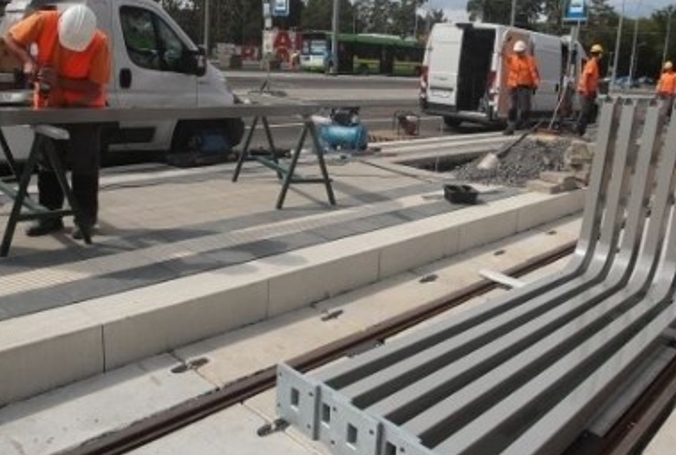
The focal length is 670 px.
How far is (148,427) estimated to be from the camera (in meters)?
3.11

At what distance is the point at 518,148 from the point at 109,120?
6462 millimetres

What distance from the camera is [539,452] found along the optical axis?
2838 millimetres

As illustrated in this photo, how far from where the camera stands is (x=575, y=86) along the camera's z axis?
695 inches

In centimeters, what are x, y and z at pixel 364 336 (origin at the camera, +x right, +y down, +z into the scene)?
(17, 68, 419)

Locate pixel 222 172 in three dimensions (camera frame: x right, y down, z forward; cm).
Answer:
(-140, -67, 800)

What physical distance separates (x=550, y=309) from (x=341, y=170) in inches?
185

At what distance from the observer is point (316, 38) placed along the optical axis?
47.4 m

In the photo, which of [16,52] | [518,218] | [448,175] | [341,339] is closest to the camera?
[341,339]

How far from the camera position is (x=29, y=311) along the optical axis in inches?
144

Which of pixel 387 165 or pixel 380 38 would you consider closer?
pixel 387 165

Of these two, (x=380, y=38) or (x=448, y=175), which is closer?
(x=448, y=175)

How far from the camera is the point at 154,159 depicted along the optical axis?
927cm

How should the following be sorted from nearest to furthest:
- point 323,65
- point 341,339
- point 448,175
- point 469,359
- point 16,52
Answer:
point 469,359
point 341,339
point 16,52
point 448,175
point 323,65

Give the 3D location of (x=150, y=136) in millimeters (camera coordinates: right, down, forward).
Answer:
(-2393, -1167, 8455)

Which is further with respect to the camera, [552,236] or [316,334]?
[552,236]

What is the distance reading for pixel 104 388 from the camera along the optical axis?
3466 mm

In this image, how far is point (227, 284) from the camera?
4.24 meters

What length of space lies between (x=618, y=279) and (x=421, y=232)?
1.62m

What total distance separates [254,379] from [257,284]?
0.85m

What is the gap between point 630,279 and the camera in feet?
16.4

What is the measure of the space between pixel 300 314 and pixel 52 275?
163 centimetres

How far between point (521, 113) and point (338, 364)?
1206cm
